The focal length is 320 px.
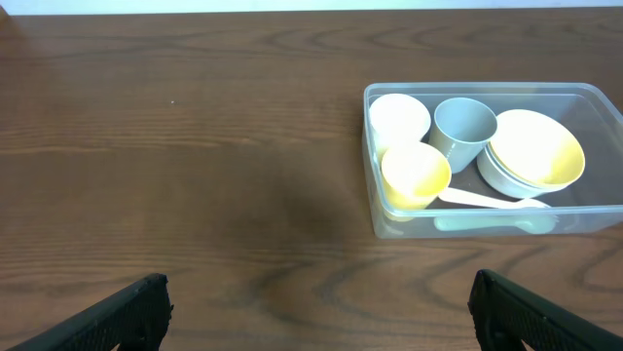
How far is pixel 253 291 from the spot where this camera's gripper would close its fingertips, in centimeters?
29.1

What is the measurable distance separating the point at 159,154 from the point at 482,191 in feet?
1.51

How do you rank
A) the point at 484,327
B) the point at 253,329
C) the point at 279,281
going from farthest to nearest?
the point at 279,281
the point at 253,329
the point at 484,327

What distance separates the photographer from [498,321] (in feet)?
0.27

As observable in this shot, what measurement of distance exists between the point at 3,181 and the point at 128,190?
17.2cm

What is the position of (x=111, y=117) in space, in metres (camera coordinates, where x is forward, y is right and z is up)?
(0.493, -0.319, 0.092)

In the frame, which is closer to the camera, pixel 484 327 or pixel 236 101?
pixel 484 327

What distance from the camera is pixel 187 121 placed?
1.612 feet

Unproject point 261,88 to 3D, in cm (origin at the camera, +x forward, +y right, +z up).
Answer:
(53.3, -8.9, 14.8)

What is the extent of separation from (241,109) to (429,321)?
39.4 centimetres

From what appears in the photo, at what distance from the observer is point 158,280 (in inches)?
3.53

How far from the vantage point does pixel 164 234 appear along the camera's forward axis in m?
0.39

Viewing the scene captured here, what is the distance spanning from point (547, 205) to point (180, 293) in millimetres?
483

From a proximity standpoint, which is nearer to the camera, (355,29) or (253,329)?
(253,329)

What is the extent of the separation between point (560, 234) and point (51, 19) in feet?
3.13

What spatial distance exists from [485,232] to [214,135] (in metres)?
0.40

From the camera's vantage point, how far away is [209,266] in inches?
14.72

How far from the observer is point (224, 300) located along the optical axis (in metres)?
0.35

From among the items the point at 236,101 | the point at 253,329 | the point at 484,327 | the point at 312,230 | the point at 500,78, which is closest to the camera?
the point at 484,327

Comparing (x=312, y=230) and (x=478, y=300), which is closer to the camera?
(x=478, y=300)

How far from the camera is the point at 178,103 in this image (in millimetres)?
511

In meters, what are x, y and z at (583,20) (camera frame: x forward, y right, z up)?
(0.658, 0.566, 0.326)

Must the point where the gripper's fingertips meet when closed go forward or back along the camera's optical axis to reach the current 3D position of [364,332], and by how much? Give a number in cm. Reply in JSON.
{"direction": "forward", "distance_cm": 24.5}

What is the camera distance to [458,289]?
0.37m

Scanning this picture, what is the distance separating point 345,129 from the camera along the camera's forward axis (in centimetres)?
49.0

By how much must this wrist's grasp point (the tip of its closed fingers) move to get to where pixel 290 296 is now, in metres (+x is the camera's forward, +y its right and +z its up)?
(0.263, -0.026, -0.103)

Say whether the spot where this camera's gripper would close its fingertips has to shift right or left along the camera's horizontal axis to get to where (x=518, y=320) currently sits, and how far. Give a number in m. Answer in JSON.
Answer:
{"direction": "right", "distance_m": 0.049}
